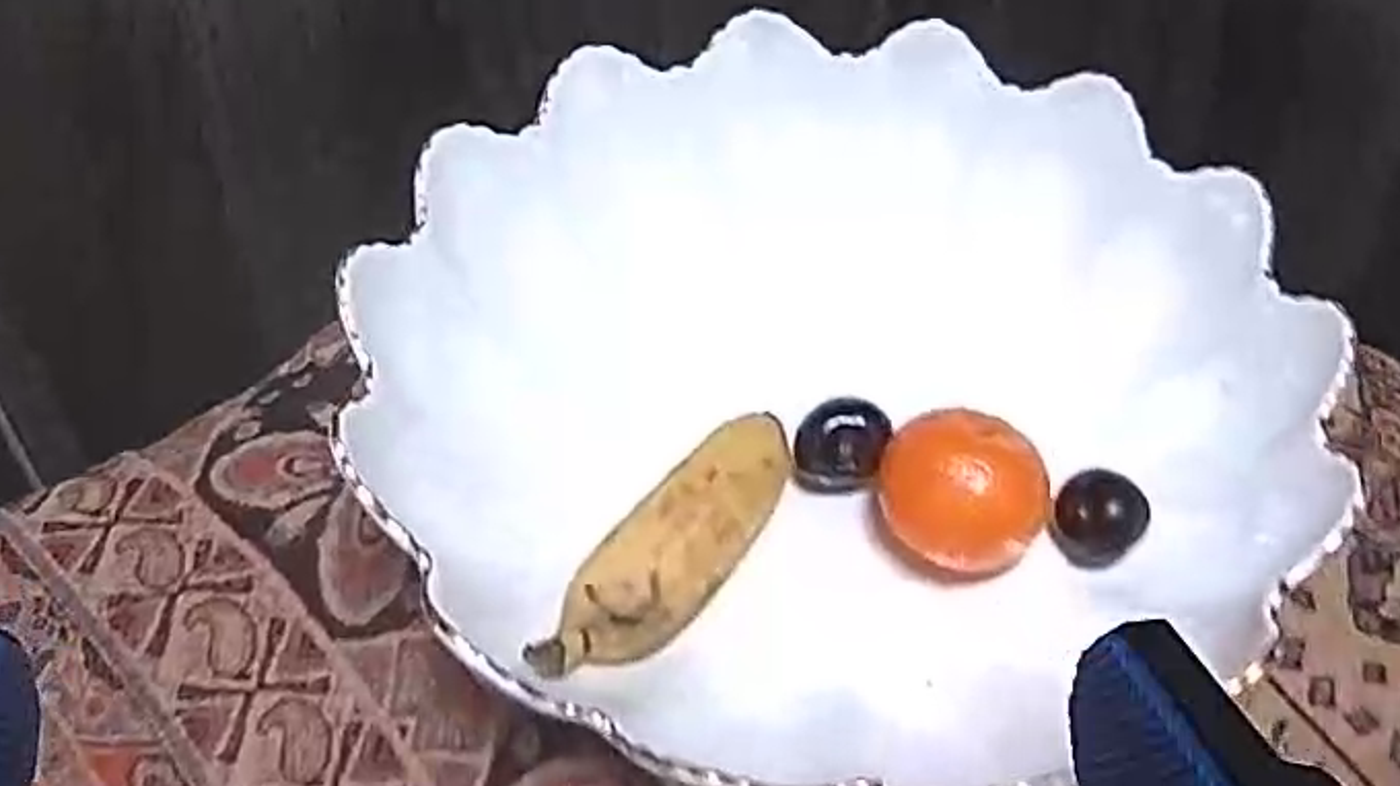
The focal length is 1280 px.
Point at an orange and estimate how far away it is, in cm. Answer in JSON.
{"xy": [962, 494], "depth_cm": 31.5}
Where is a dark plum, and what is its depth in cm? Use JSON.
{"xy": [843, 443], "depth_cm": 34.7}
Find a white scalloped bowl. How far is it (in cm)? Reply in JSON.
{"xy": [983, 151], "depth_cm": 41.2}
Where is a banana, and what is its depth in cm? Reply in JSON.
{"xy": [668, 546], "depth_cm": 32.0}
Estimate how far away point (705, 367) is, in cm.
39.1
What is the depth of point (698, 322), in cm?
40.1
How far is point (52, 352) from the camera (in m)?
0.432
